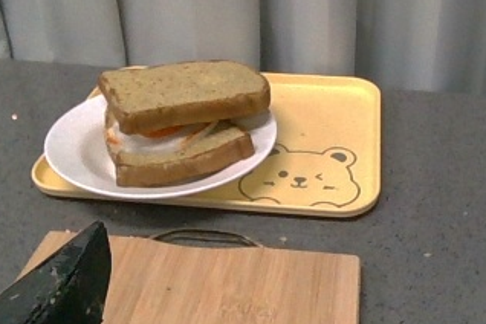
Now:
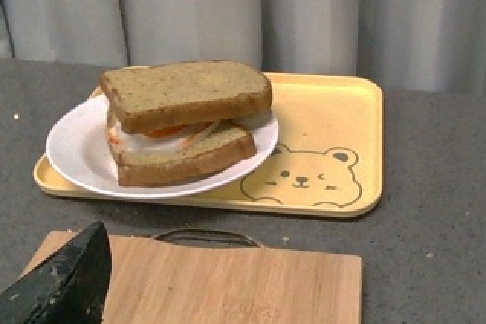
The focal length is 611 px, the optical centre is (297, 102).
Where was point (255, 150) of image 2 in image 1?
[254, 150]
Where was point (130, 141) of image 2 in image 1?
[128, 141]
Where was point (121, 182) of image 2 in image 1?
[119, 182]
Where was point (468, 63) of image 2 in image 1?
[466, 63]
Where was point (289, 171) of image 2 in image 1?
[287, 171]
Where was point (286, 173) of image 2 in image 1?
[284, 173]
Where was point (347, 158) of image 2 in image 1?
[345, 158]
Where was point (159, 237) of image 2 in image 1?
[157, 237]
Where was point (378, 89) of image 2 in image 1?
[376, 89]
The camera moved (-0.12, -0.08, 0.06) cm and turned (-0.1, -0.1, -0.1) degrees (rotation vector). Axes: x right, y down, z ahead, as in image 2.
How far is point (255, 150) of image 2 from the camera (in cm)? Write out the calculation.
Same point in image 1: (254, 150)
Lens distortion: small
Without the rotation = (254, 150) rotated by (0.1, 0.1, 0.1) degrees = (255, 149)
Disparity in y = 149 - 150 = -1 px, too small to triangulate
Depth ~ 52.7 cm
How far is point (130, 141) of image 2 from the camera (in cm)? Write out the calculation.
Same point in image 1: (128, 141)
Lens distortion: small
Without the rotation = (128, 141) rotated by (0.1, 0.1, 0.1) degrees = (129, 140)
Disparity in x = 129 - 130 = -1 px, too small to triangulate
Depth ~ 51.6 cm
